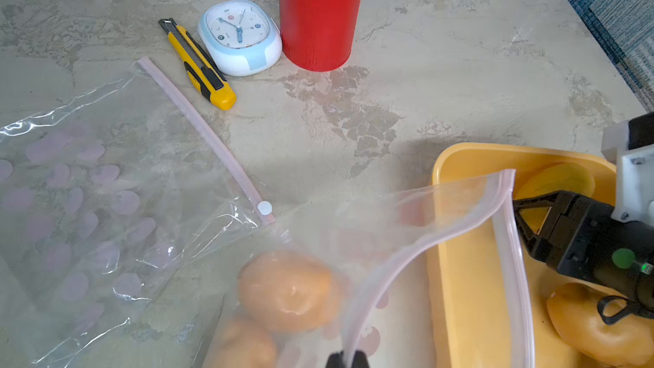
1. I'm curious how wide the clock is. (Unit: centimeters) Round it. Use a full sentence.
A gripper closing on the clock needs an opening of about 10 cm.
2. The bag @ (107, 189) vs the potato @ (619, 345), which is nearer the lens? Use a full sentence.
In the comparison between the bag @ (107, 189) and the potato @ (619, 345), the closer to the camera is the potato.
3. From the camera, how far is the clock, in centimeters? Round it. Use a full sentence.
As far as I can tell, the clock is 39 cm from the camera.
